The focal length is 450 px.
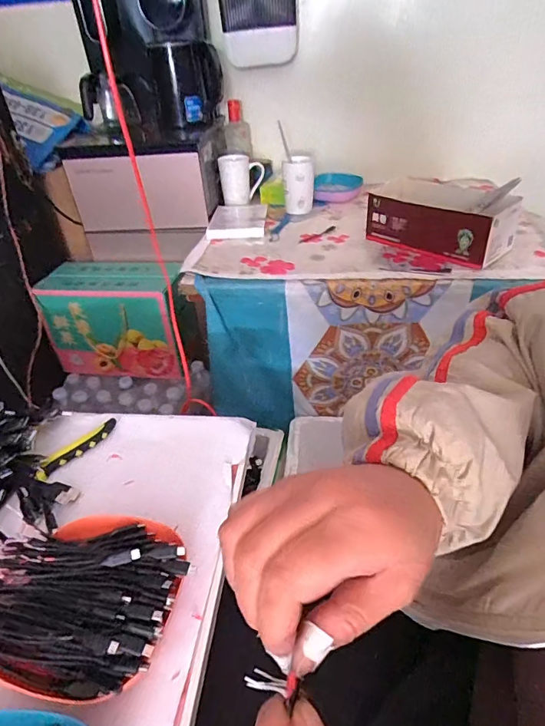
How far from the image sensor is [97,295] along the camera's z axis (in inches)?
37.64

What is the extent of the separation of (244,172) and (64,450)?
0.82m

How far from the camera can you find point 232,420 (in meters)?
0.54

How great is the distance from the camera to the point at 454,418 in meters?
0.26

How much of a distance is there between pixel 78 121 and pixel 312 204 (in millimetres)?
606

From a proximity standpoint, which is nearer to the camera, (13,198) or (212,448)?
(212,448)

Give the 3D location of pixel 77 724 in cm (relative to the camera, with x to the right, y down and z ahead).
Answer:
(-12.6, 23.3, 28.7)

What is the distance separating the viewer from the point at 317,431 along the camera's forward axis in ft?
3.09

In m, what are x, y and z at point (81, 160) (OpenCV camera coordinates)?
(-0.424, -0.449, 0.989)

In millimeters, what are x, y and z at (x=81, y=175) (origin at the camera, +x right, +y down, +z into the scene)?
(-430, -423, 1003)

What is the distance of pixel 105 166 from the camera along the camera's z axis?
0.98 metres

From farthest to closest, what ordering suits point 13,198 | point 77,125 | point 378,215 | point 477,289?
point 77,125 → point 13,198 → point 378,215 → point 477,289

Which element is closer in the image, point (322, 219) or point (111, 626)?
point (111, 626)

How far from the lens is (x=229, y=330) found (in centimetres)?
85.9

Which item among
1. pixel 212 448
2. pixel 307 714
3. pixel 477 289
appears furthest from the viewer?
pixel 477 289

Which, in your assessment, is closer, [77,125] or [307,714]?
[307,714]

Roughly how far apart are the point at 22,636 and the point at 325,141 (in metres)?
1.16

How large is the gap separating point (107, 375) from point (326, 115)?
0.82m

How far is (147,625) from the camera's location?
32.4cm

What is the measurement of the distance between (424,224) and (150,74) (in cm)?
71.1

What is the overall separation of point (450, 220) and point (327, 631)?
0.74 metres

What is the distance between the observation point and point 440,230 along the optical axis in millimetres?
789

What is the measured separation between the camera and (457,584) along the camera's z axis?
30.8 cm
